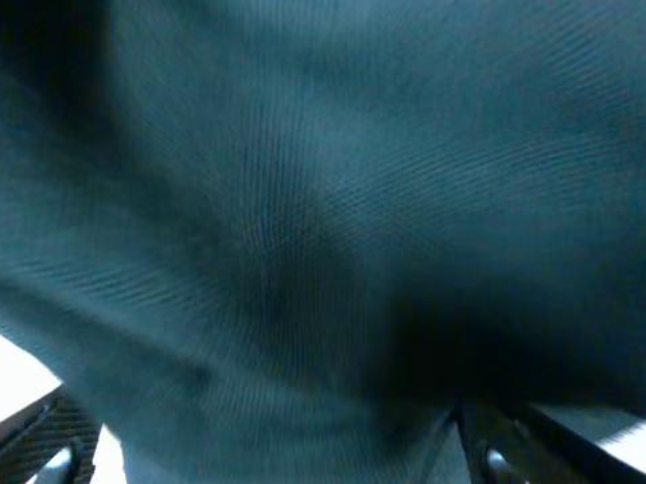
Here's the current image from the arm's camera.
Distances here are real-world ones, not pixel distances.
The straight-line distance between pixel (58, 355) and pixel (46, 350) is 0.3 centimeters.
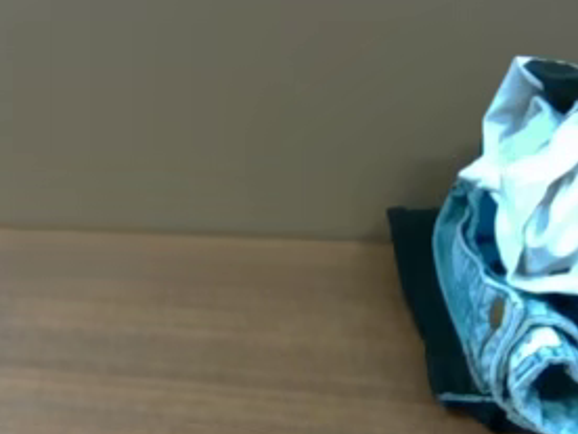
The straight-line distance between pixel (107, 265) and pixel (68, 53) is 18.6 centimeters.
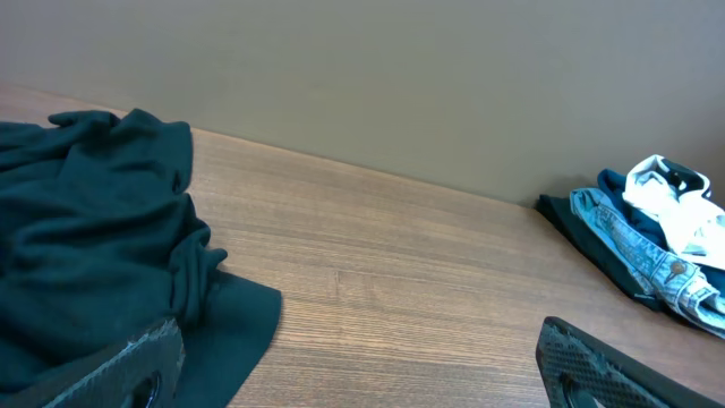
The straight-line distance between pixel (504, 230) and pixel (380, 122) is 26.9 centimeters.
